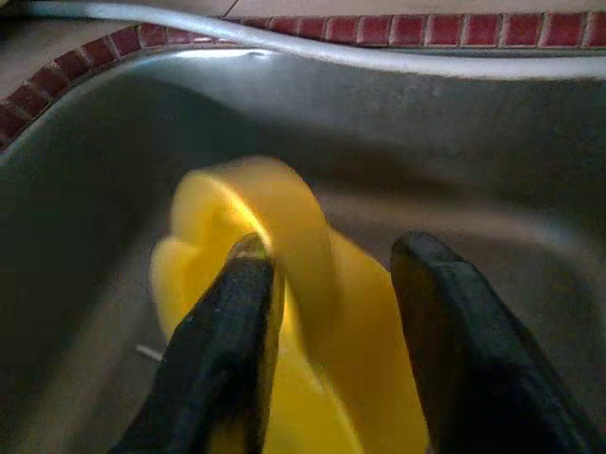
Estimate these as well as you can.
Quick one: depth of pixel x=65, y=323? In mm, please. Roughly 263 millimetres.
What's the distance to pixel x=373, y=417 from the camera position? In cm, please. Close to 9.2 centimetres.
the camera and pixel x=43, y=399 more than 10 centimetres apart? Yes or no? yes
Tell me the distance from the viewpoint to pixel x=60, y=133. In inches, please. Its depth is about 9.4 inches.
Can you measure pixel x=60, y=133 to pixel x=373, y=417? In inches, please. My estimate is 9.8 inches.
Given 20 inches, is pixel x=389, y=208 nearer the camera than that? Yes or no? yes
